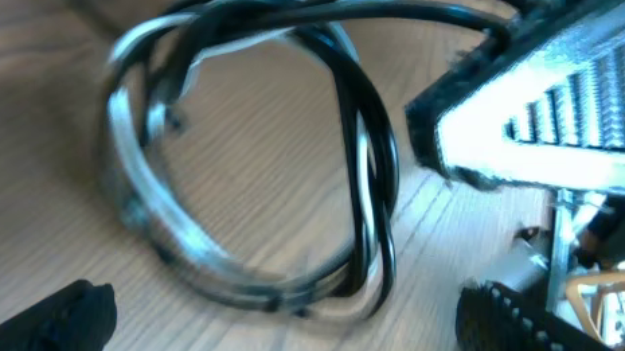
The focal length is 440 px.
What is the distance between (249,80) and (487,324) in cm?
24.6

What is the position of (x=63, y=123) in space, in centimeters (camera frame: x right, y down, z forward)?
(-12.7, -2.7, 21.4)

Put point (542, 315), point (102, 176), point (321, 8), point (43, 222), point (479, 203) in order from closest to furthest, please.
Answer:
1. point (542, 315)
2. point (321, 8)
3. point (43, 222)
4. point (102, 176)
5. point (479, 203)

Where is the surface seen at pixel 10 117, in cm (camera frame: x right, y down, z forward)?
(-14.4, -2.7, 19.8)

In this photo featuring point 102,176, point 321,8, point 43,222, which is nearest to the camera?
point 321,8

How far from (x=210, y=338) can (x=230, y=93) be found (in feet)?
0.500

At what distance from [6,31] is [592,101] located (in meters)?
0.246

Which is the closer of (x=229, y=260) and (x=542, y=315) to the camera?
(x=542, y=315)

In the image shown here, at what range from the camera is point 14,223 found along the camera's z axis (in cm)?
19.0

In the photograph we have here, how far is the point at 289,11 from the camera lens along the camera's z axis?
0.126 metres

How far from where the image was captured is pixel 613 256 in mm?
1605

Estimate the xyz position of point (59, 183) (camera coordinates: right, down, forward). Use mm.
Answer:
(-123, 4, 206)

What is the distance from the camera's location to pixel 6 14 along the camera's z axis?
207 mm

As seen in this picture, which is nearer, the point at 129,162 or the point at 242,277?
the point at 129,162

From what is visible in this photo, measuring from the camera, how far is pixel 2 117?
196mm

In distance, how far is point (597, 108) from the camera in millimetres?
93

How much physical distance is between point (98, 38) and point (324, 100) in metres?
0.175

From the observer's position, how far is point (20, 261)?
0.619 ft

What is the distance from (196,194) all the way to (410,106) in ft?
0.597

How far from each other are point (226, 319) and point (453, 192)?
0.924 ft

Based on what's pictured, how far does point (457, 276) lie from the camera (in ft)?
1.362

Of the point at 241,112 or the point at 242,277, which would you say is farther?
the point at 241,112

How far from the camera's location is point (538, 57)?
8.6cm
